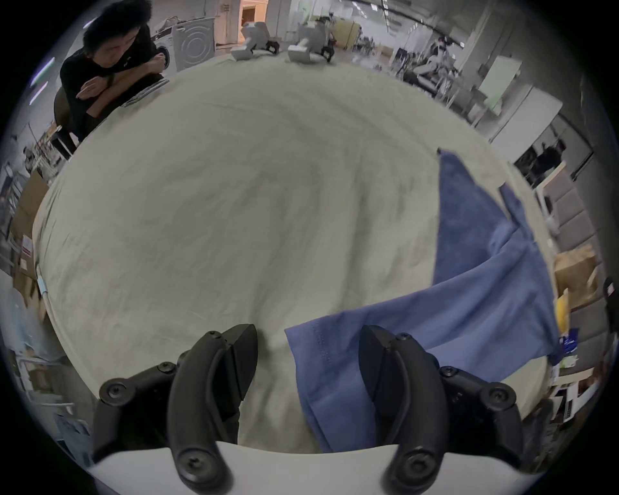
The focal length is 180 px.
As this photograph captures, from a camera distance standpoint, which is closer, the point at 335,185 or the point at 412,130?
the point at 335,185

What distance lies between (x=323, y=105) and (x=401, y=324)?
30.3 cm

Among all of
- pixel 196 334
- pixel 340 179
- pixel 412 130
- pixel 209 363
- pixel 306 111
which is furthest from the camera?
pixel 412 130

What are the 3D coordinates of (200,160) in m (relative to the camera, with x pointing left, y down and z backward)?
(0.109, -0.087, -0.147)

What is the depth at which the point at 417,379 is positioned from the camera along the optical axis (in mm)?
50

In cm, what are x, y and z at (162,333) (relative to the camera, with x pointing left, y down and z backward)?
(10.0, 5.8, -8.9)

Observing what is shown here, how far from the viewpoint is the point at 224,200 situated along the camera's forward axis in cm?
13.4

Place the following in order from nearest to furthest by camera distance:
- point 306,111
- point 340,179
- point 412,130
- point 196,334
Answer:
point 196,334, point 340,179, point 306,111, point 412,130

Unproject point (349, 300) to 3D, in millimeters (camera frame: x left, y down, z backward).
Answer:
(-27, 35, -119)

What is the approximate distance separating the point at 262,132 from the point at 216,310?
7.27 inches

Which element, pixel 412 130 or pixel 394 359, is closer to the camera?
pixel 394 359

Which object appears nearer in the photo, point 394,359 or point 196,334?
point 394,359

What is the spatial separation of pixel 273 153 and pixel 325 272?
0.124 m

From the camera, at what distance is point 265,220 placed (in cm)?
13.2

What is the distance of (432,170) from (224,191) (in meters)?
0.254

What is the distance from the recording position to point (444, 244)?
0.153m

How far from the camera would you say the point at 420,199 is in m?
0.168

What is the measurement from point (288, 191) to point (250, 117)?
0.458 feet

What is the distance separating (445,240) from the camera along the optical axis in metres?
0.155

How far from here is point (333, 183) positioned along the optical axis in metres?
0.156

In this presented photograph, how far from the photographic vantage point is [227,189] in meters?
0.138

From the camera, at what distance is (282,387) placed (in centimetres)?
9.3

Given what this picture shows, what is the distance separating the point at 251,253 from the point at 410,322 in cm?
13.9
